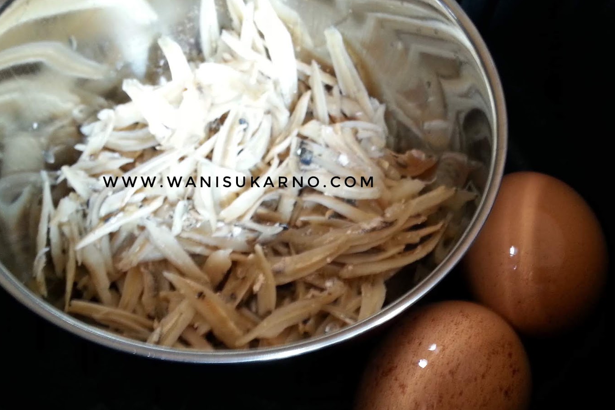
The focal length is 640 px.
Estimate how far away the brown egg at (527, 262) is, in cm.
18.1
